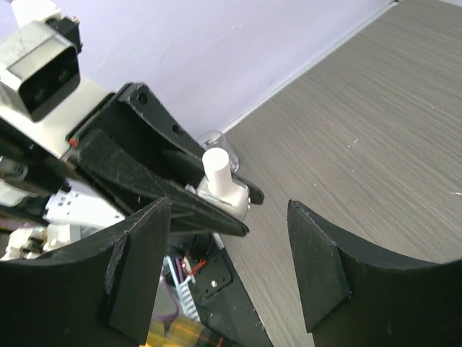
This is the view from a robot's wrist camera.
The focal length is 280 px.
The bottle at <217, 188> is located 33 millimeters from the end effector's fingertips.
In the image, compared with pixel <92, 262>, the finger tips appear higher.
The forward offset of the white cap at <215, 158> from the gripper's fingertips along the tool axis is 30 millimeters.
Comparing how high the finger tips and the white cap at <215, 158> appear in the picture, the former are lower.
